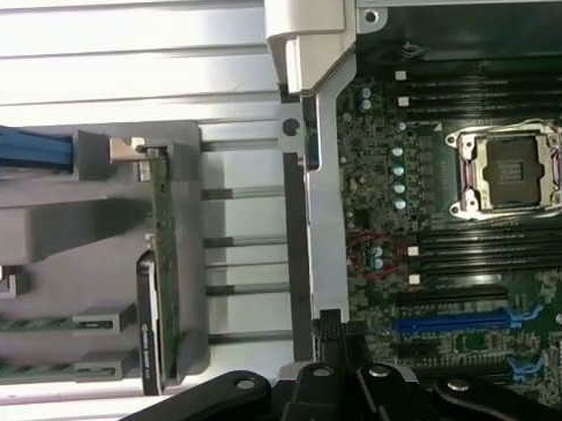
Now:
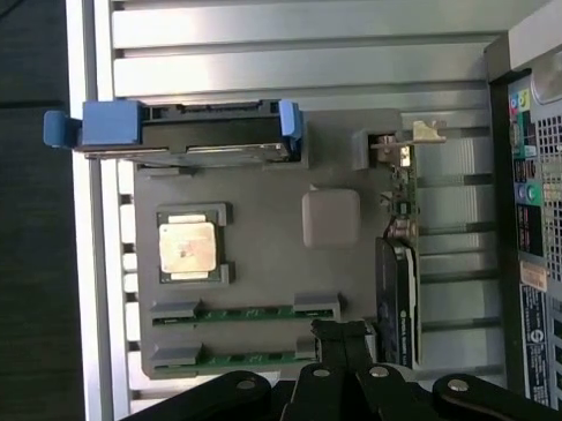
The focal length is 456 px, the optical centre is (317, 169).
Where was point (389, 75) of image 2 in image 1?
[189, 87]
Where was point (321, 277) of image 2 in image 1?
[112, 288]
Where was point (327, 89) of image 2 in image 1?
[127, 101]
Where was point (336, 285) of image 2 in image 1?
[127, 296]
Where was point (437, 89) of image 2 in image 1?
[238, 100]
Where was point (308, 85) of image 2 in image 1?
[108, 98]
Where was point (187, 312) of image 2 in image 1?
out of view
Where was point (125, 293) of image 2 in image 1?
out of view
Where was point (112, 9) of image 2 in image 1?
out of view
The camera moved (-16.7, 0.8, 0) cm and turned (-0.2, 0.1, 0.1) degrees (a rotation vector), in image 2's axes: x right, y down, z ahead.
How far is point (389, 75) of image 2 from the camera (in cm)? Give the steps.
Match in image 1: (189, 87)
Lens distortion: small
Corrected for the turn = (189, 87) rotated by (0.2, -0.1, -0.1) degrees = (188, 86)
Shift in x = 188 - 389 = -201 px
Pixels from centre = 188 - 317 = -129 px
Depth = (focal length * move right - pixels from centre * move ahead) / shift = (456 * (-16.7) - (-129) * 0) / (-201) = (-7615.2 - 0) / (-201) = -7615.2 / (-201) = 37.9 cm
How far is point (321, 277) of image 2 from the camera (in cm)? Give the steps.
Match in image 1: (112, 288)
Lens distortion: small
Corrected for the turn = (112, 288) rotated by (0.2, -0.1, -0.1) degrees = (111, 287)
Shift in x = 111 - 321 = -210 px
Pixels from centre = 111 - 317 = -206 px
Depth = (focal length * move right - pixels from centre * move ahead) / shift = (456 * (-16.7) - (-206) * 0) / (-210) = (-7615.2 - 0) / (-210) = -7615.2 / (-210) = 36.3 cm
